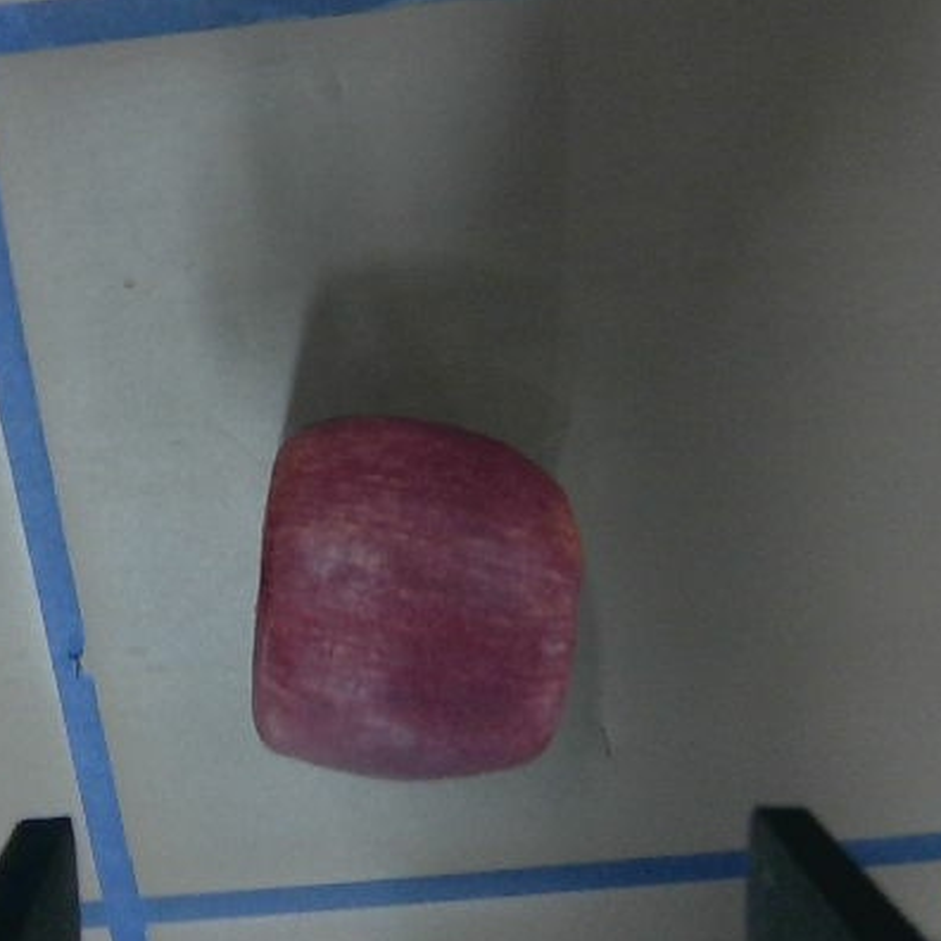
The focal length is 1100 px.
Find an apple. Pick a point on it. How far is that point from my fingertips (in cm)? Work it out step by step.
Where the fingertips would meet: at (405, 836), depth: about 16.0 cm
Apple: at (421, 554), depth: about 21.2 cm
Ahead = object depth - fingertip depth = 21.2 - 16.0 = 5.2 cm
Right of the fingertips: about 0.7 cm
Down from the fingertips: about -3.6 cm
Total distance = sqrt(ahead^2 + right^2 + down^2) = sqrt(5.2^2 + 0.7^2 + (-3.6)^2) = 6.4 cm
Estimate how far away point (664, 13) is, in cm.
23.1
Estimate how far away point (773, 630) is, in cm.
28.2
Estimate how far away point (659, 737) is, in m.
0.294
